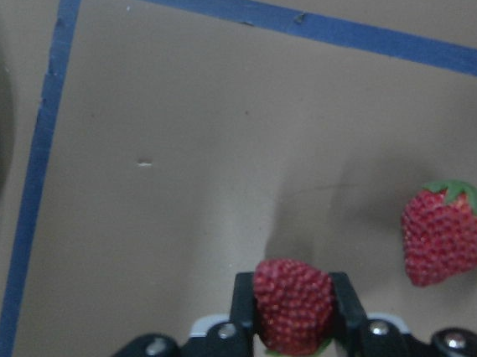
1. How far are the pincers' tips from the strawberry at x=449, y=220 (millimeters)? Roughly is fine. Tell me briefly.
The gap is 70 millimeters.
